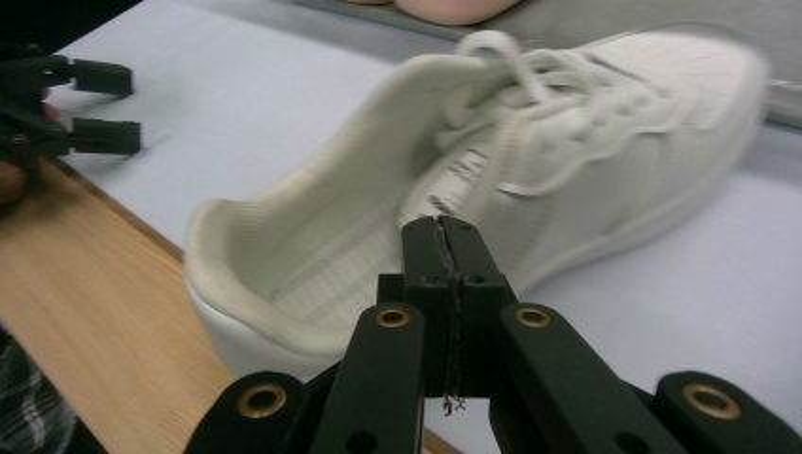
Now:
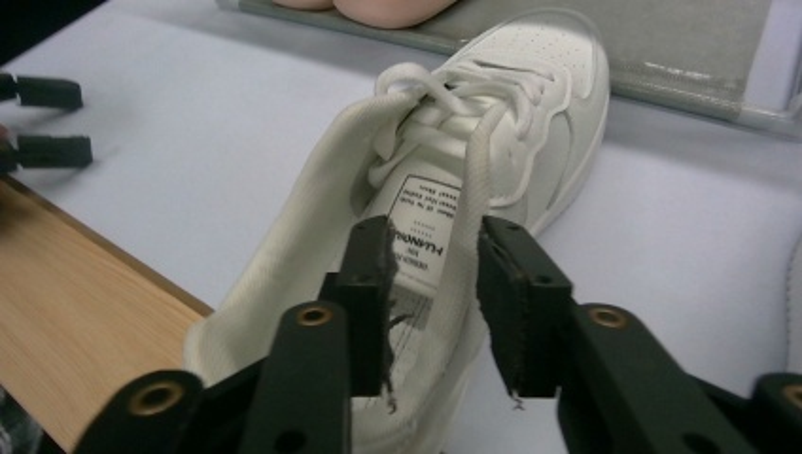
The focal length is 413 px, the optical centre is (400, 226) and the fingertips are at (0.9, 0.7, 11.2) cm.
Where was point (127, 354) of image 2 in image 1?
[168, 349]
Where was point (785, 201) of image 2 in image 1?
out of view
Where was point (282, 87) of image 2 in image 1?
[336, 82]
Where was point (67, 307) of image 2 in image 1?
[109, 295]
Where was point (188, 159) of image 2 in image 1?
[238, 150]
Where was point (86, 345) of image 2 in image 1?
[126, 336]
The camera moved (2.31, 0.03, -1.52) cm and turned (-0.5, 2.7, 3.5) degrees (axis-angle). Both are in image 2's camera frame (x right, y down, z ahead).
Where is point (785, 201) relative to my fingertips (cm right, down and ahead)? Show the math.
Same point in image 1: out of view, so can't triangulate
Estimated depth ≈ 20.9 cm
Right of the camera ≈ 19.7 cm
Down from the camera ≈ -1.3 cm
Offset = (right, down, depth) - fingertips = (19.7, -1.3, 20.9) - (0.9, 0.7, 11.2) = (18.8, -2.0, 9.7) cm
Is that point where the fingertips would close? no
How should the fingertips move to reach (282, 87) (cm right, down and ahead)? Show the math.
Same point in image 1: (336, 82)
Lens distortion: small
Without the rotation = (336, 82) rotated by (0.5, -2.7, -3.5) degrees = (307, 81)
Parallax in x = 307 - 282 = 25 px
Pixels from centre = 307 - 400 = -93 px
Depth = (focal length · move right - pixels from centre · move ahead) / parallax = (413 · 2.31 - (-93) · (-1.52)) / 25 = (954.03 - 141.36) / 25 = 812.67 / 25 = 32.5 cm
Right of the camera = (x - centre x) · depth / focal length = (282 - 400) · 32.5 / 413 = -9.3 cm
Down from the camera = (y - centre y) · depth / focal length = (87 - 226) · 32.5 / 413 = -10.9 cm
Offset = (right, down, depth) - fingertips = (-9.3, -10.9, 32.5) - (0.9, 0.7, 11.2) = (-10.2, -11.6, 21.3) cm
Is that point where the fingertips would close? no
